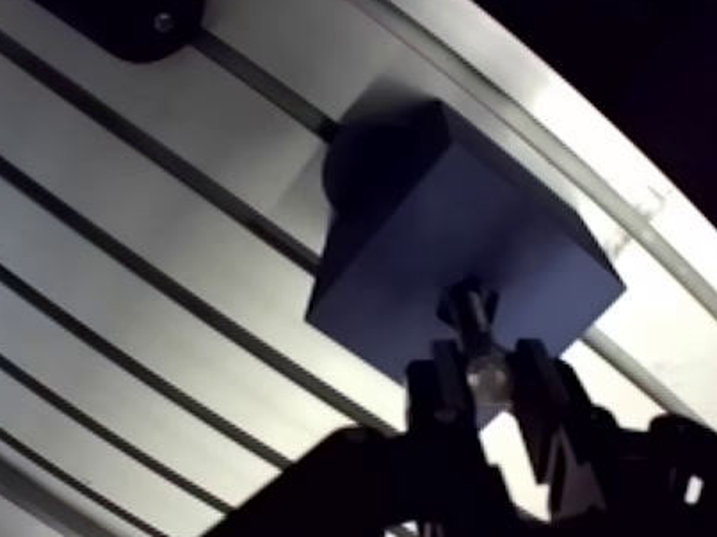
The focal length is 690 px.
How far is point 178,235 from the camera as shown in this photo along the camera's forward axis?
0.937ft

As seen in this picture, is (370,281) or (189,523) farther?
(189,523)

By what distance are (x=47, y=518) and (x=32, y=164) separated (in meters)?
0.213

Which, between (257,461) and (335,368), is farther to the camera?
(257,461)

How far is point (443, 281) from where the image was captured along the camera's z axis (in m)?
0.209

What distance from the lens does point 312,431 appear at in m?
0.324

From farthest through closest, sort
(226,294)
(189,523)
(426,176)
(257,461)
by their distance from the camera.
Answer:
(189,523), (257,461), (226,294), (426,176)

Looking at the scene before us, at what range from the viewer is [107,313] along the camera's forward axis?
304 mm

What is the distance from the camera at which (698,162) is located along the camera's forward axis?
262 mm

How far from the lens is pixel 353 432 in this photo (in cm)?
12.9

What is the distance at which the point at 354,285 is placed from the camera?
0.694 feet

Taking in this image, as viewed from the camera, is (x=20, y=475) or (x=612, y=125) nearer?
(x=612, y=125)

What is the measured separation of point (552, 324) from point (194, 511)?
0.784ft

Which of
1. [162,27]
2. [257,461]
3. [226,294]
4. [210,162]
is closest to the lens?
[162,27]

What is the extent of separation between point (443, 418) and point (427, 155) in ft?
0.323

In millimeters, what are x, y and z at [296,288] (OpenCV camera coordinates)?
(-27, 9, 293)

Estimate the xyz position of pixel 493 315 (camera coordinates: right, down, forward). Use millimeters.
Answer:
(42, 15, 211)

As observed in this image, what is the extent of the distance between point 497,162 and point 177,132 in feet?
0.426

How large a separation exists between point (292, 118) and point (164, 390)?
15.0cm

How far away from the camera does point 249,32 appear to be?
248 mm

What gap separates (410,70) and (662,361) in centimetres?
17.5

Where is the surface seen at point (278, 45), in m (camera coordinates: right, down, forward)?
(-0.030, -0.085, 0.250)

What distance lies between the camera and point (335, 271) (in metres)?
0.222
